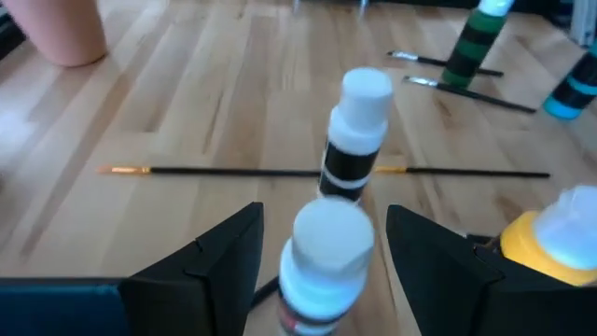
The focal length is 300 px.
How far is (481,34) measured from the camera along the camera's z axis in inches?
11.65

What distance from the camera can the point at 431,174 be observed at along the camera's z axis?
251 millimetres

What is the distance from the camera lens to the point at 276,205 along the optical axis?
0.721 feet

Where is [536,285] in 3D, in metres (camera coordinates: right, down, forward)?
(0.043, 0.021, 0.054)

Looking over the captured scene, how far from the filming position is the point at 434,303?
76 millimetres

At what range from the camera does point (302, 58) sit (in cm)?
35.6

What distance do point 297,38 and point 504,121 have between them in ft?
0.84

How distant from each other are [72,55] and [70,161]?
0.14m

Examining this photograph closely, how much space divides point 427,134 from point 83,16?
34.6 centimetres

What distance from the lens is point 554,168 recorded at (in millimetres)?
266

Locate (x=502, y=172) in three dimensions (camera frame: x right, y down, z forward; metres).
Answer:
(0.173, 0.001, 0.256)

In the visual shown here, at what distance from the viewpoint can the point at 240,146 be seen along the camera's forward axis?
0.840ft

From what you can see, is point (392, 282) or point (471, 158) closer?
point (392, 282)

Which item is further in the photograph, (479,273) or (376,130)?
(376,130)

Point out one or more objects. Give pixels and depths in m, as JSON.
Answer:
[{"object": "thin paintbrush", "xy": [234, 172], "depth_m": 0.235}, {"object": "small white-capped paint bottle", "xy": [326, 261], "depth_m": 0.092}]

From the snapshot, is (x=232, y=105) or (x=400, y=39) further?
(x=400, y=39)

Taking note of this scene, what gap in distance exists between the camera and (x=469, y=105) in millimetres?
320

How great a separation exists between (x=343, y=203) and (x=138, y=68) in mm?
308
